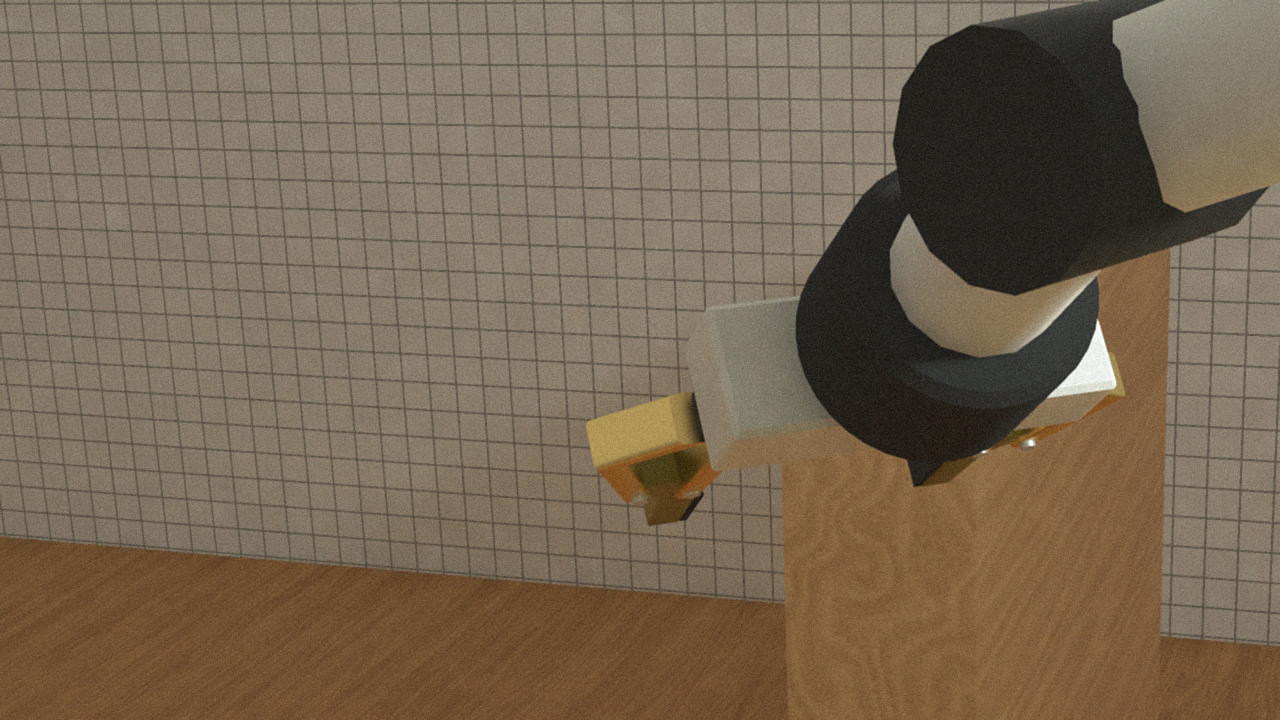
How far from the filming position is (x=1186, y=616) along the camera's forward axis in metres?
2.481

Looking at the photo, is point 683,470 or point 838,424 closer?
point 838,424

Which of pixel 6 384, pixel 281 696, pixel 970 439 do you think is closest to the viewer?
pixel 970 439

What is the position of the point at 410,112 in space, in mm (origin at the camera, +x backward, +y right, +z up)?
(-2598, -273, 295)

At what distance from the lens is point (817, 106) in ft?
8.009

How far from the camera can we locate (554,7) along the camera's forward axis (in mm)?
2503

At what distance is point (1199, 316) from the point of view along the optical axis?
2377 mm

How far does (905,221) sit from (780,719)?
1.884 meters

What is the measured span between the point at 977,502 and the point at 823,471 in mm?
96

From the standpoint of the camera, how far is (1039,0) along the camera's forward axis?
91.78 inches

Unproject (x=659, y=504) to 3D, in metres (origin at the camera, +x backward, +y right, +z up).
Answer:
(-0.619, 0.006, -0.041)

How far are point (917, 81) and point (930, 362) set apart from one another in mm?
83

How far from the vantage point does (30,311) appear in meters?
2.850

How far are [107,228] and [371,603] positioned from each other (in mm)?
588

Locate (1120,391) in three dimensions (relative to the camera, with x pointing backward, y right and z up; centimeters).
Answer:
(-60.5, 13.3, -0.9)

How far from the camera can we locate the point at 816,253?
2492 millimetres

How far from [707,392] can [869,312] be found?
64mm

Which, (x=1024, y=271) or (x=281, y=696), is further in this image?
(x=281, y=696)

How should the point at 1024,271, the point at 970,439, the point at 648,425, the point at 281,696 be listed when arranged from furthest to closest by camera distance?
the point at 281,696
the point at 648,425
the point at 970,439
the point at 1024,271

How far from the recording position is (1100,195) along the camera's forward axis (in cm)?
40.7

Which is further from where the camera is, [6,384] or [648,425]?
[6,384]

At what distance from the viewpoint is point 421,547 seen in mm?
2770

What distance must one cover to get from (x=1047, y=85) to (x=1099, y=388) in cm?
16.0
